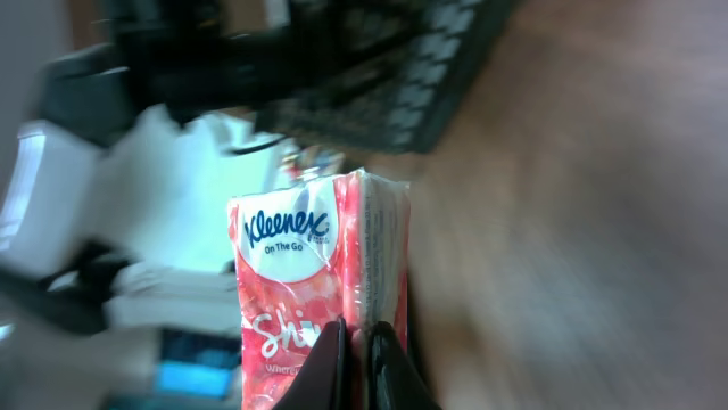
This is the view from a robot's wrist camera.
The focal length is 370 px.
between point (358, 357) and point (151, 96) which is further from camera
point (151, 96)
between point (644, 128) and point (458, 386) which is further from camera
point (458, 386)
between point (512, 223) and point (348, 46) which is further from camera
point (512, 223)
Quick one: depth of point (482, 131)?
441 millimeters
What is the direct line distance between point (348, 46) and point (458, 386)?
328 millimeters
